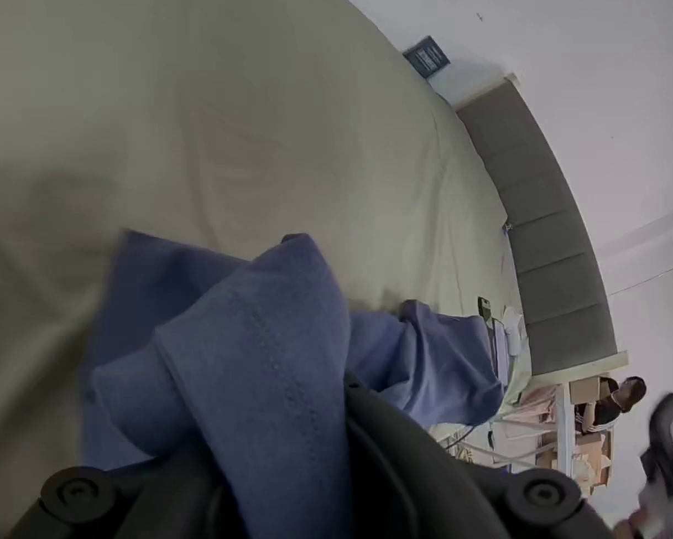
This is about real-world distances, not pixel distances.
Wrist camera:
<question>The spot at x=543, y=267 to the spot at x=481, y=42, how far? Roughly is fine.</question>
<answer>36 inches</answer>
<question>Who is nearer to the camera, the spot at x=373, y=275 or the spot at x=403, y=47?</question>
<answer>the spot at x=373, y=275</answer>
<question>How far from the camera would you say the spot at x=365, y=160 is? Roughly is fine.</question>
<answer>17 inches</answer>
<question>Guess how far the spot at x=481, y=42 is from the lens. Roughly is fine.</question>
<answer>38 inches</answer>
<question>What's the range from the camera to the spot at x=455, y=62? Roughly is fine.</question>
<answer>42 inches</answer>
